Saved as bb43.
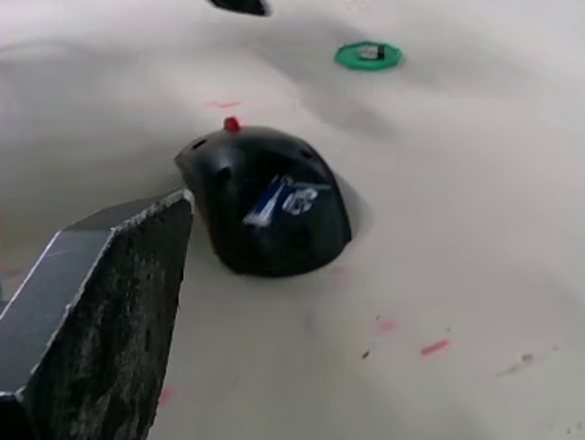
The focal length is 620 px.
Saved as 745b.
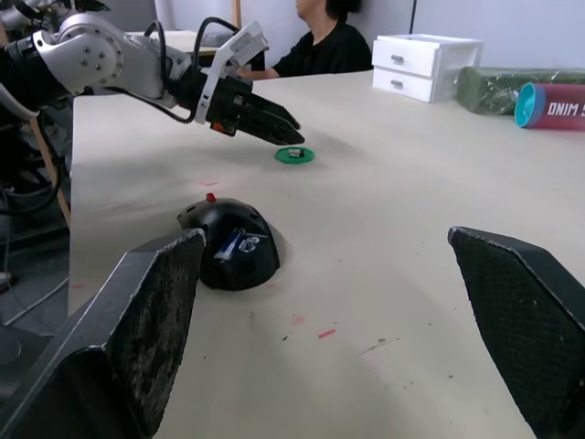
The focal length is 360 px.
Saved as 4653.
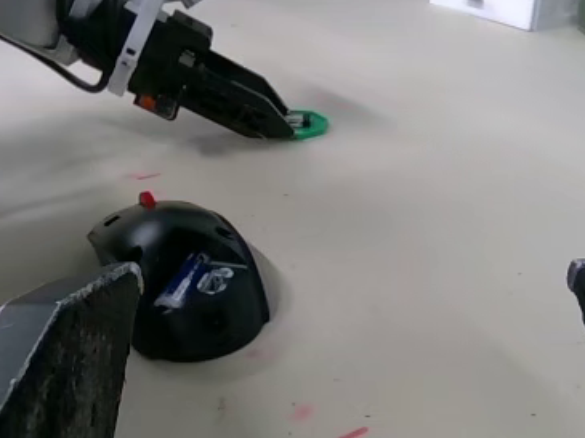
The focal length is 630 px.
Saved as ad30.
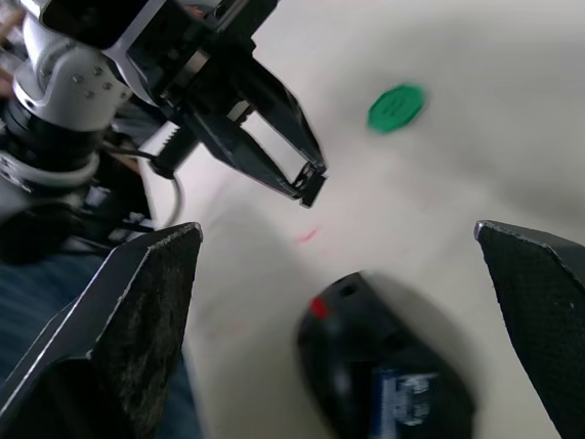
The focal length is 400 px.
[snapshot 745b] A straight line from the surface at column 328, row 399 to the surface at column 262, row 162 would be 30 cm long.
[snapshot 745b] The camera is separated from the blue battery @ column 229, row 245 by 25 cm.
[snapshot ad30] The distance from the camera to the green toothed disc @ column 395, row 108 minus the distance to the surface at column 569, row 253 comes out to 24 cm.
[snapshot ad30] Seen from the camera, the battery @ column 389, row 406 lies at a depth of 17 cm.
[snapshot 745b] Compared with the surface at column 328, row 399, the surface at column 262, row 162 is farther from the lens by 25 cm.
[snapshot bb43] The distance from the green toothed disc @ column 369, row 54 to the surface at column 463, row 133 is 13 cm.
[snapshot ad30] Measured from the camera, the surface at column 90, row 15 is 16 cm away.
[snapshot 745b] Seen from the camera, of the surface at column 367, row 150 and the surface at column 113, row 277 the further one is the surface at column 367, row 150.
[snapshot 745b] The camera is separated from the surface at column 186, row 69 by 37 cm.
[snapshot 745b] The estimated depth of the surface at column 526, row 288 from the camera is 7 cm.
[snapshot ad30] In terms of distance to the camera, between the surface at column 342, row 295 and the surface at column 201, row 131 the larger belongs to the surface at column 342, row 295.
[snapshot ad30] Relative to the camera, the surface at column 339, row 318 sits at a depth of 20 cm.
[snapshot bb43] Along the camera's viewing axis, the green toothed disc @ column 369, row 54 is 44 cm out.
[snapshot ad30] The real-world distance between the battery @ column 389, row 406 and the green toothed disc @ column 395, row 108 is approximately 22 cm.
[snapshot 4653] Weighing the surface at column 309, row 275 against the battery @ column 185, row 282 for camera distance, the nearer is the battery @ column 185, row 282.
